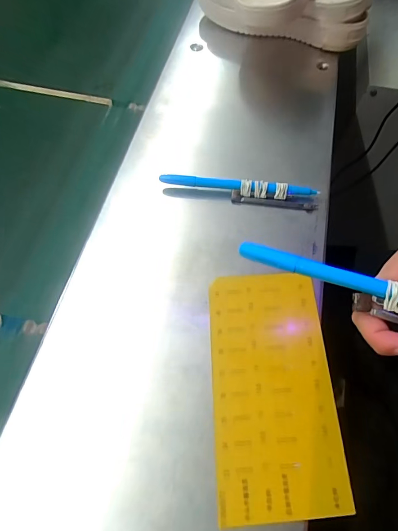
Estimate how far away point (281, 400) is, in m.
0.29
